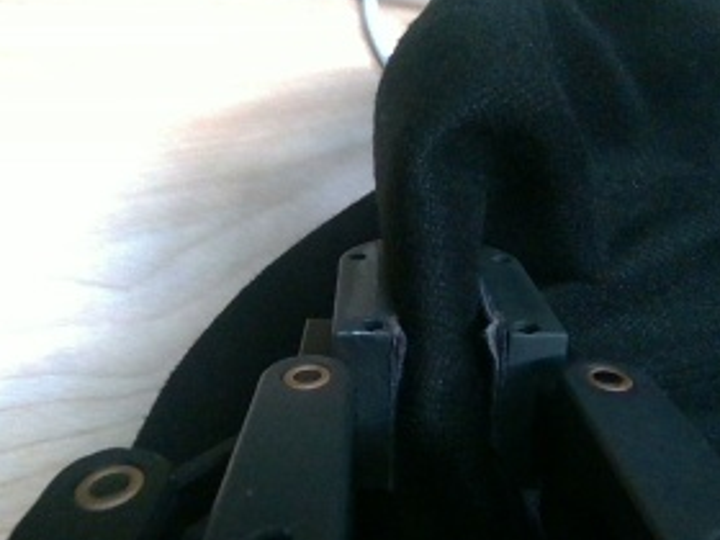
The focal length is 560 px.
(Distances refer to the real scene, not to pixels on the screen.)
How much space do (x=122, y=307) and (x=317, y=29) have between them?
12.8 cm

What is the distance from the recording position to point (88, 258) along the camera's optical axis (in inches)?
6.21

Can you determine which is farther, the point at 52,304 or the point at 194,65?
the point at 194,65

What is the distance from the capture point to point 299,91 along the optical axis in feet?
0.662

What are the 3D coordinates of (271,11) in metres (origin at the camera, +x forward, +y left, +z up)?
(0.211, 0.033, 0.098)

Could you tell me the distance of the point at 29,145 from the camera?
6.48 inches

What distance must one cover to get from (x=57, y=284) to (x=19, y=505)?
0.183 feet

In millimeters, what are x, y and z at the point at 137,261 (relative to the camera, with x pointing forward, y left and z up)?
(162, 64, 3)

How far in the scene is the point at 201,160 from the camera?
180mm

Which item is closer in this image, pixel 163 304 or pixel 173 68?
pixel 163 304

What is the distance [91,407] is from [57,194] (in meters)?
0.062

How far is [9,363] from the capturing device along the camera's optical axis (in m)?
0.142

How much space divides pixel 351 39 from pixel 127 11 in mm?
80

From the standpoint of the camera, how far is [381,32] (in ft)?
0.734

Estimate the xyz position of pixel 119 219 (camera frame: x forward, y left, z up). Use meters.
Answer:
(0.165, 0.070, 0.015)

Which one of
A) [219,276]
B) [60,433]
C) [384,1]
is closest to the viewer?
[60,433]

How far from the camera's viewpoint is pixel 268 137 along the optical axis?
0.190 m

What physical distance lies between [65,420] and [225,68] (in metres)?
0.124

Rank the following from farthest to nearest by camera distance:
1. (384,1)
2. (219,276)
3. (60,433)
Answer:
(384,1) > (219,276) > (60,433)

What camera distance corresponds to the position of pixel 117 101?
178 mm

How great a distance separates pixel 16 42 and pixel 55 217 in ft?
0.204

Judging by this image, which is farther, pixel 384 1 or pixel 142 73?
pixel 384 1

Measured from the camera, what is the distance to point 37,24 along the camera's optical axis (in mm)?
180
